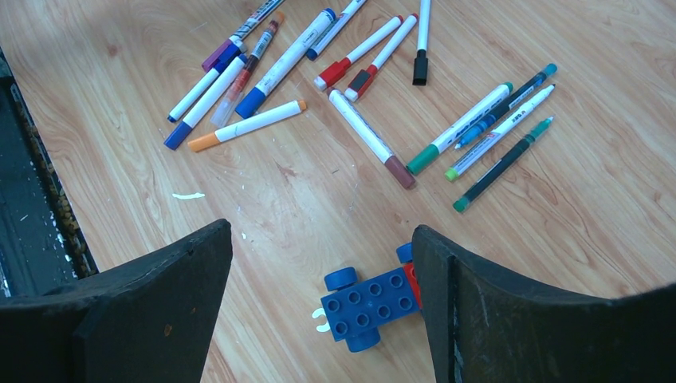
**Question:** If I'm looking through this camera, how far away is the small white scrap near 198,195?
A: 140.0 centimeters
B: 33.2 centimeters
C: 16.1 centimeters
D: 68.1 centimeters
**Answer:** B: 33.2 centimeters

**Question:** How far does the hand have to reach forward to get level with the green cap near 428,155?
A: 32.3 centimeters
B: 20.9 centimeters
C: 13.5 centimeters
**Answer:** C: 13.5 centimeters

**Question:** In 3D, how far are the fingertips from the brown cap near 395,167?
A: 16.9 centimeters
B: 71.6 centimeters
C: 27.3 centimeters
D: 44.2 centimeters
**Answer:** A: 16.9 centimeters

**Question:** Tell me the sideways offset of the green cap near 428,155 relative to the end effector.
A: right by 8.8 centimeters
B: left by 8.8 centimeters
**Answer:** A: right by 8.8 centimeters

**Question:** How far ahead, along the approach direction, is the black cap near 421,59 from the gripper fingers?
A: 2.3 centimeters
B: 4.9 centimeters
C: 22.1 centimeters
D: 10.4 centimeters
**Answer:** C: 22.1 centimeters

**Question:** How far laterally do the gripper fingers have to travel to be aligned with the black cap near 421,59?
A: left by 8.8 centimeters
B: right by 8.8 centimeters
**Answer:** B: right by 8.8 centimeters

**Question:** What's the lateral misalignment of the small white scrap near 198,195 relative to the jaws?
A: right by 12.7 centimeters
B: left by 12.7 centimeters
**Answer:** B: left by 12.7 centimeters

